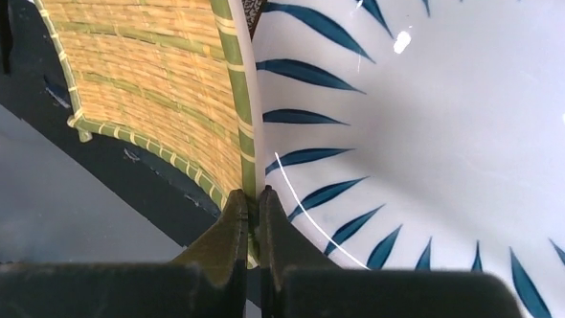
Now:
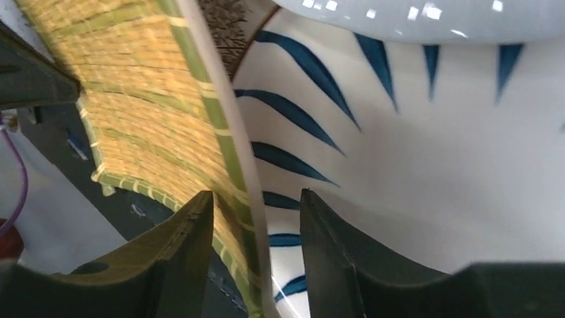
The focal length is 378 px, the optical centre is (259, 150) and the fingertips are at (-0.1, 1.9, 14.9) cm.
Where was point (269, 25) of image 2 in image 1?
out of view
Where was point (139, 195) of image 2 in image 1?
[120, 142]
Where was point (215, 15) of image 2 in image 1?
out of view
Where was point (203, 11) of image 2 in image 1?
out of view
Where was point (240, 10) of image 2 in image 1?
out of view
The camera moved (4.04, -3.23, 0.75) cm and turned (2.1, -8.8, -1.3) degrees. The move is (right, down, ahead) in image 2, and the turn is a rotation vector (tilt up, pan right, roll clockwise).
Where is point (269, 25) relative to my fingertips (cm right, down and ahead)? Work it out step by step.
In image 1: out of view, so can't triangulate
Estimated depth ≈ 13.0 cm
Right of the camera = (x - centre x) · depth / focal length = (269 - 259) · 13.0 / 378 = 0.3 cm
Down from the camera = (y - centre y) · depth / focal length = (25 - 150) · 13.0 / 378 = -4.3 cm
From the fingertips = (right, down, depth) - fingertips = (0.3, -4.3, 13.0) - (-0.1, 1.9, 14.9) = (0.4, -6.2, -1.9) cm
Between the fingers? no
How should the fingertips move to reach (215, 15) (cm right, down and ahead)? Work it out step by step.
In image 1: out of view, so can't triangulate
Estimated depth ≈ 16.5 cm
Right of the camera = (x - centre x) · depth / focal length = (215 - 259) · 16.5 / 378 = -1.9 cm
Down from the camera = (y - centre y) · depth / focal length = (15 - 150) · 16.5 / 378 = -5.9 cm
From the fingertips = (right, down, depth) - fingertips = (-1.9, -5.9, 16.5) - (-0.1, 1.9, 14.9) = (-1.8, -7.8, 1.6) cm
Between the fingers? no
